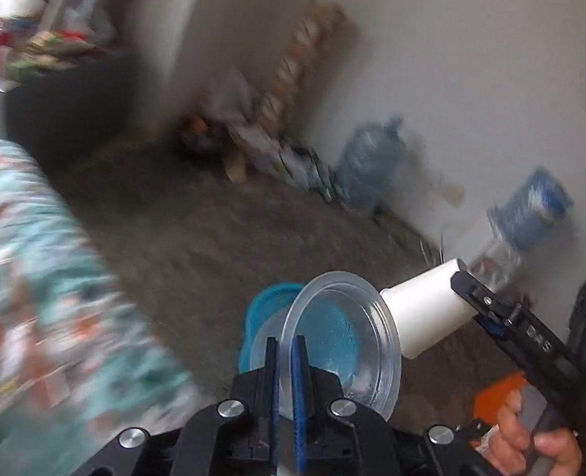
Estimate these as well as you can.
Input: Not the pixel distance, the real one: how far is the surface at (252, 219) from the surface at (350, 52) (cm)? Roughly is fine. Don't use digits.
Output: ninety centimetres
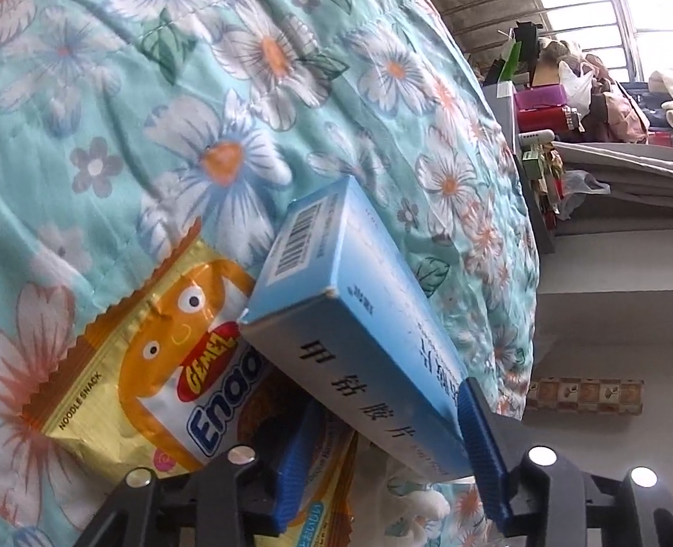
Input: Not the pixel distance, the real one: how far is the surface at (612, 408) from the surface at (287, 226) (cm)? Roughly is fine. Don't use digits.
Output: one hundred sixty-five centimetres
